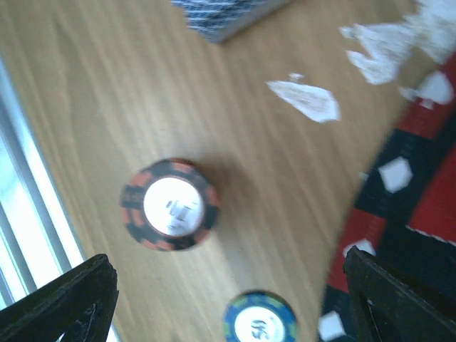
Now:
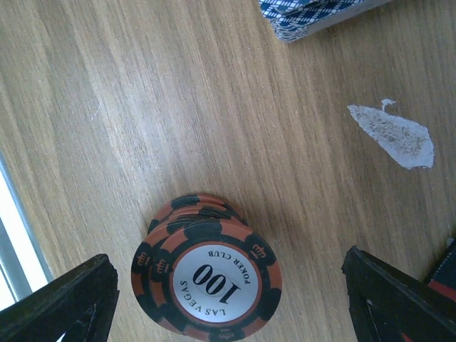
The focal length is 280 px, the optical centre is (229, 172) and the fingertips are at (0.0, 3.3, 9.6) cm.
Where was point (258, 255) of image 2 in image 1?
[200, 183]
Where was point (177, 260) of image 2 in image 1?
[146, 191]
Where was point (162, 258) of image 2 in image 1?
[136, 191]
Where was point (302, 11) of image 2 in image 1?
[212, 21]
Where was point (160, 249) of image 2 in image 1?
[135, 186]
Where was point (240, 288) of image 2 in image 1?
[191, 208]
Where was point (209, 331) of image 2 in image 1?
[172, 242]
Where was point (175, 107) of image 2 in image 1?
[150, 100]
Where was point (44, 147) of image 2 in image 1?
[67, 140]
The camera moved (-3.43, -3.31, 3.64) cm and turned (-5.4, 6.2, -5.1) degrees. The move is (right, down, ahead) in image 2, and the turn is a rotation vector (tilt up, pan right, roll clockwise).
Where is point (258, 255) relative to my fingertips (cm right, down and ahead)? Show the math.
Same point in image 1: (200, 183)
Lens distortion: small
With the camera's turn undone = (200, 183) rotated by (5.4, -6.2, 5.1) degrees = (169, 153)
Shift in y = 153 - 255 = -102 px
Pixels from centre = 153 - 172 = -19 px
Depth = (focal length * move down - pixels from centre * move ahead) / shift = (280 * (-3.31) - (-19) * 3.64) / (-102) = (-926.8 - (-69.16)) / (-102) = -857.64 / (-102) = 8.4 cm
Right of the camera = (x - centre x) * depth / focal length = (258 - 229) * 8.4 / 280 = 0.9 cm
Down from the camera = (y - centre y) * depth / focal length = (255 - 172) * 8.4 / 280 = 2.5 cm
Offset = (right, down, depth) - fingertips = (0.9, 2.5, 8.4) - (0.0, 3.3, 9.6) = (0.9, -0.8, -1.2) cm
Between the fingers? maybe
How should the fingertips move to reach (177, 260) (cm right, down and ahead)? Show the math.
Same point in image 1: (146, 191)
Lens distortion: small
With the camera's turn undone = (146, 191) rotated by (5.4, -6.2, 5.1) degrees = (112, 156)
Shift in y = 156 - 260 = -104 px
Pixels from centre = 156 - 172 = -16 px
Depth = (focal length * move down - pixels from centre * move ahead) / shift = (280 * (-3.31) - (-16) * 3.64) / (-104) = (-926.8 - (-58.24)) / (-104) = -868.56 / (-104) = 8.4 cm
Right of the camera = (x - centre x) * depth / focal length = (177 - 229) * 8.4 / 280 = -1.6 cm
Down from the camera = (y - centre y) * depth / focal length = (260 - 172) * 8.4 / 280 = 2.6 cm
Offset = (right, down, depth) - fingertips = (-1.6, 2.6, 8.4) - (0.0, 3.3, 9.6) = (-1.6, -0.7, -1.2) cm
Between the fingers? maybe
